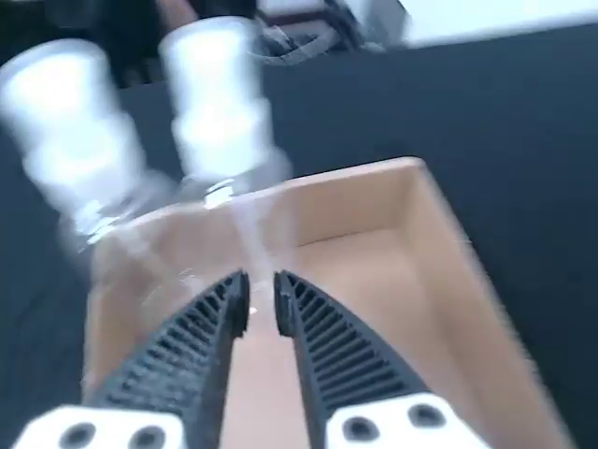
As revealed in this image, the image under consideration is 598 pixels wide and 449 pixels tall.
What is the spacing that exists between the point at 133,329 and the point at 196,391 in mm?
131

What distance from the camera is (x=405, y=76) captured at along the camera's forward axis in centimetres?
31.2

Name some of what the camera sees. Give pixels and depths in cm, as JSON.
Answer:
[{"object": "box floor", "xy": [374, 267], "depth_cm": 22.9}]

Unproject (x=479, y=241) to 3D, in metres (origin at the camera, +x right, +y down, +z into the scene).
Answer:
(0.103, 0.012, 0.233)

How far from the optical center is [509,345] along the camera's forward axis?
0.160 meters

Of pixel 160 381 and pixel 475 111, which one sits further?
pixel 475 111

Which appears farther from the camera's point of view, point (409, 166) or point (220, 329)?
point (409, 166)

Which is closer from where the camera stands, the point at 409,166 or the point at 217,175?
the point at 217,175

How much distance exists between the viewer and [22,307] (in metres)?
0.226

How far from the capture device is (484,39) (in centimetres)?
33.1

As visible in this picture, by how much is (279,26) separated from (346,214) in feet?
4.277

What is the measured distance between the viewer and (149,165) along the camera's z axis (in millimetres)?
279

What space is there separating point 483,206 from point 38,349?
0.251 meters

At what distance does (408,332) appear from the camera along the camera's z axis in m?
0.207

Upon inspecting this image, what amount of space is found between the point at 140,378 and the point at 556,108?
0.994 ft

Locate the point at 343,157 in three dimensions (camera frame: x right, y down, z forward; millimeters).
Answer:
(33, -40, 273)

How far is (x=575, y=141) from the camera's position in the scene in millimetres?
266

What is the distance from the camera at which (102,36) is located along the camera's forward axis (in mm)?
810
